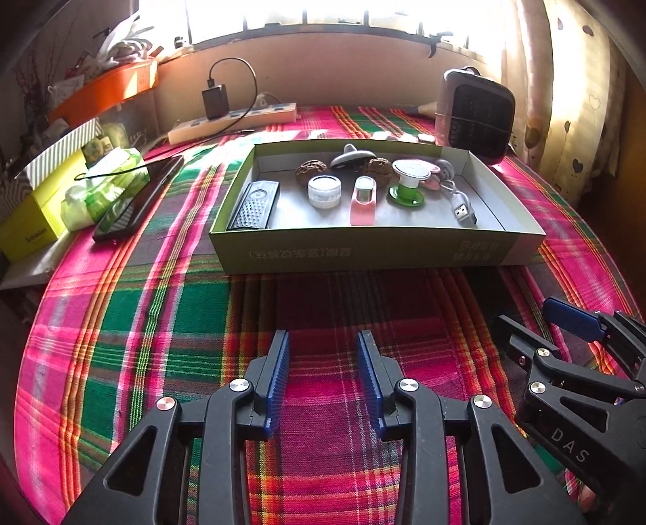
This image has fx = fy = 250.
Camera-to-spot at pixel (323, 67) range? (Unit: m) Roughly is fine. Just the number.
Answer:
0.42
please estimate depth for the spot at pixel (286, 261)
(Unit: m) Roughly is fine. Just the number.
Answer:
0.15
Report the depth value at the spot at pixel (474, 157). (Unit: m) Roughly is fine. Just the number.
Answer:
0.22
